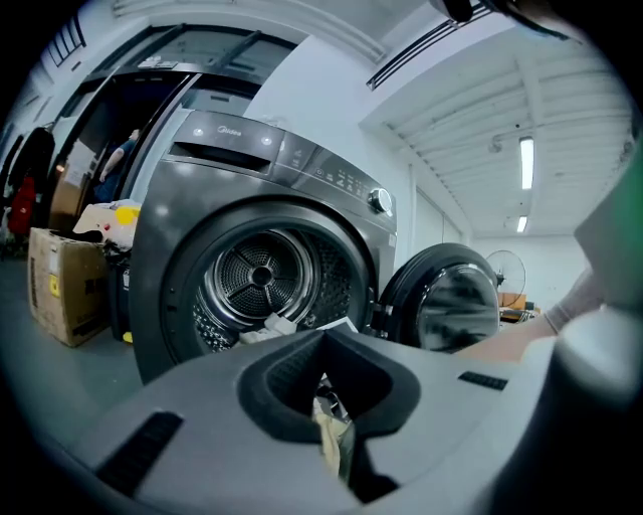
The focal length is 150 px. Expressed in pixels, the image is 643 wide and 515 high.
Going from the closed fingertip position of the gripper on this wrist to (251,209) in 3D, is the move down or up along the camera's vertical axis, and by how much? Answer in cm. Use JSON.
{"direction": "up", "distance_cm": 13.1}

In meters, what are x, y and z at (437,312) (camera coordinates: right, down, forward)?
(0.285, 0.138, 0.306)

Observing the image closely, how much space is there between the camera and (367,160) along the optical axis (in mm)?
1546

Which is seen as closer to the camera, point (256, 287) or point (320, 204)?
point (320, 204)

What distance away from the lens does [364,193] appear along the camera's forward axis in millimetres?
343

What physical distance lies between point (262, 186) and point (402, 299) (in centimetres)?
37.9

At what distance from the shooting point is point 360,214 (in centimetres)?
33.4

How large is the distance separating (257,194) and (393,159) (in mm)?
2311

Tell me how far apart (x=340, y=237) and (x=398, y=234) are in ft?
5.821

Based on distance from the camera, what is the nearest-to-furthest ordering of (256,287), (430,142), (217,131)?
(217,131) → (256,287) → (430,142)

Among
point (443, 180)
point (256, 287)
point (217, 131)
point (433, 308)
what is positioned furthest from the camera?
point (443, 180)

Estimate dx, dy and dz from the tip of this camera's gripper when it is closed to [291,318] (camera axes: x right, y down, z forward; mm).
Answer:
(-155, 257, 609)

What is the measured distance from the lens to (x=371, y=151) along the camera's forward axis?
1586mm

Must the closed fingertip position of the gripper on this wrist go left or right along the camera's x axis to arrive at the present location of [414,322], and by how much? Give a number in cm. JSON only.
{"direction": "right", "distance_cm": 20.8}

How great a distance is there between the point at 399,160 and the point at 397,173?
0.920 ft

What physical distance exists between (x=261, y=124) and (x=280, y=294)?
674 mm

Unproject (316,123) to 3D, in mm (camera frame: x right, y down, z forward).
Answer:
(-44, -1347, 1239)

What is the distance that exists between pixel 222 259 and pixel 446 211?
4301mm

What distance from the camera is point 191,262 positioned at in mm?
193

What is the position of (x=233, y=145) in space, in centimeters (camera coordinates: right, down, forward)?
(-15.1, -19.2, 20.5)

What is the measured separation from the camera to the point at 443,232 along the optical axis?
2948 millimetres

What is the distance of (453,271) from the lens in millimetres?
322

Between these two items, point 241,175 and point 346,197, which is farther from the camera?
point 346,197

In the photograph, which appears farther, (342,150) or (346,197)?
(342,150)

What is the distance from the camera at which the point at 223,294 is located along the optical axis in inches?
23.59

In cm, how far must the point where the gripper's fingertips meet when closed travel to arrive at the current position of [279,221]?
20.6

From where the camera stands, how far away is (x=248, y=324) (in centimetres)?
62.8
